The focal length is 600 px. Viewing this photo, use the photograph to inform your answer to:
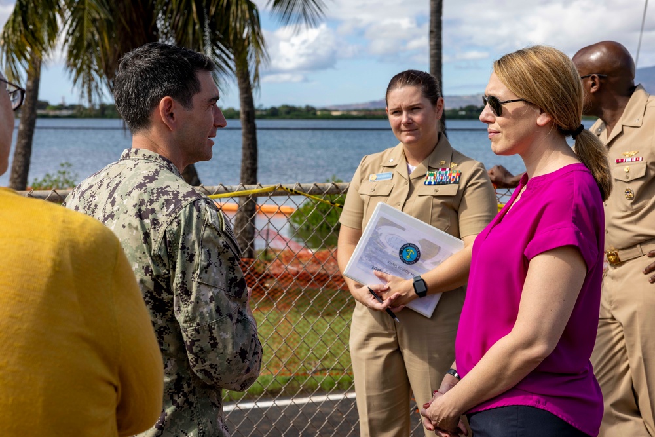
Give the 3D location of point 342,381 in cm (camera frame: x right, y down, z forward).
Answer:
(13, 136, 501)

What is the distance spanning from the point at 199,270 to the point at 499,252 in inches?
37.9

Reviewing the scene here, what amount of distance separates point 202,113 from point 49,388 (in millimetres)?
1086

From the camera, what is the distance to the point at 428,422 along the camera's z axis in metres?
2.14

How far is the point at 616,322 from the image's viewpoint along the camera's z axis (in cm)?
347

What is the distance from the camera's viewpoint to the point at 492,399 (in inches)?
77.0

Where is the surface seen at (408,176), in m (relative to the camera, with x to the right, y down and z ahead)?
(0.43, -0.22, 3.18)

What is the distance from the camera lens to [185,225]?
5.68 ft

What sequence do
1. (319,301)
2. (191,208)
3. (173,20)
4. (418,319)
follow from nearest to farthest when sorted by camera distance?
1. (191,208)
2. (418,319)
3. (319,301)
4. (173,20)

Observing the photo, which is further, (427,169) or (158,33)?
(158,33)

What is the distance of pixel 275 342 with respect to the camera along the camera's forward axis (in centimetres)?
617

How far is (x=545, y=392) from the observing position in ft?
6.20

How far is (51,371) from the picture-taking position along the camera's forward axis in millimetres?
1112

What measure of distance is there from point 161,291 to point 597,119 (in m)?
3.10

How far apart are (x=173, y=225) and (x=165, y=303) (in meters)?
0.26

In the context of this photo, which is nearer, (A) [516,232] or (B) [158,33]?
(A) [516,232]

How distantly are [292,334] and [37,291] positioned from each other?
5.44 meters

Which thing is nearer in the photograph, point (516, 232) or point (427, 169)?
point (516, 232)

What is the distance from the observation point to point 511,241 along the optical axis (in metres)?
1.93

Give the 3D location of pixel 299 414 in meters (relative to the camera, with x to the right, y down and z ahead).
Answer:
(-0.20, 1.37, 4.20)

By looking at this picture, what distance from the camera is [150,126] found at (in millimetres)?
1921

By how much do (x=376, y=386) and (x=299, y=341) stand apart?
319 cm

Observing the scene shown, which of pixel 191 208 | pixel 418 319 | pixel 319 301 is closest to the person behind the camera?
pixel 191 208
